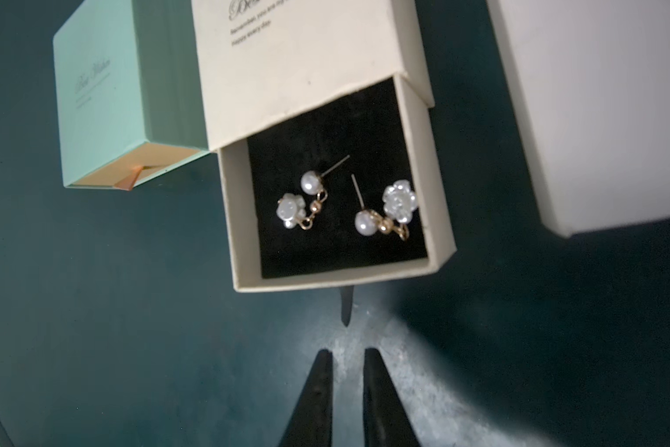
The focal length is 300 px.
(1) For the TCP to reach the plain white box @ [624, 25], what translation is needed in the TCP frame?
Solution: 53mm right, 91mm up, 6mm forward
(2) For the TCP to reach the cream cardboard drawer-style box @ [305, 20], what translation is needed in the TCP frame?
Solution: 15mm left, 95mm up, 49mm forward
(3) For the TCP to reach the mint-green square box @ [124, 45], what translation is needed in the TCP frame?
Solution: 113mm left, 88mm up, 105mm forward
